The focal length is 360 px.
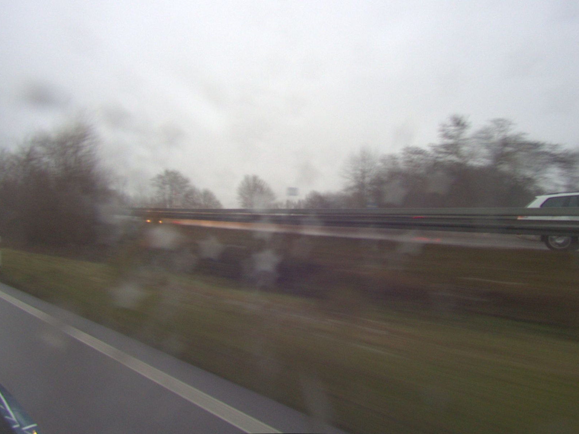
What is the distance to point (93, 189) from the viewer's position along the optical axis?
1764 centimetres

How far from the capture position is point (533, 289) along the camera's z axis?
234 inches

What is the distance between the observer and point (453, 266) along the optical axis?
7.23 m

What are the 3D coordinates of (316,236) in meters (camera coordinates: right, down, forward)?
(0.81, 0.56, 10.79)

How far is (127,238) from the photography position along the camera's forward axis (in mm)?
17384

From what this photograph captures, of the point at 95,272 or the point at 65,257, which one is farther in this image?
the point at 65,257

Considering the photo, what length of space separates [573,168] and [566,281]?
42.4m

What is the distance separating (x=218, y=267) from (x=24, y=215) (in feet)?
74.0

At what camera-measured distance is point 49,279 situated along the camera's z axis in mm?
9510

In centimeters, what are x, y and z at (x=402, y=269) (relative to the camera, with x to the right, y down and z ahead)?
(241, 108, 772)

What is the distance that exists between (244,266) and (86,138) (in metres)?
14.3

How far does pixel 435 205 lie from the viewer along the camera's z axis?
28.0 ft

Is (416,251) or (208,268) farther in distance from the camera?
(208,268)

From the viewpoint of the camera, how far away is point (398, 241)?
8975mm

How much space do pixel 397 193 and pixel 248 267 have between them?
4356 millimetres

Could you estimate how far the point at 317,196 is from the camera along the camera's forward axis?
60582mm

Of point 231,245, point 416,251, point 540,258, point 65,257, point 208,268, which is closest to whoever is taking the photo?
point 540,258

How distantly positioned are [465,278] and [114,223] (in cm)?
1624

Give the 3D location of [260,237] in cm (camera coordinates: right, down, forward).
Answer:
(-97, 66, 1196)

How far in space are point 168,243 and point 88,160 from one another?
7688mm

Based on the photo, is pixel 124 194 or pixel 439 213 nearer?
pixel 439 213

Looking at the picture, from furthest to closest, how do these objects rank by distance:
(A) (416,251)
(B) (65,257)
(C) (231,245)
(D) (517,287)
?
(B) (65,257)
(C) (231,245)
(A) (416,251)
(D) (517,287)

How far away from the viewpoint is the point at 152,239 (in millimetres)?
15693
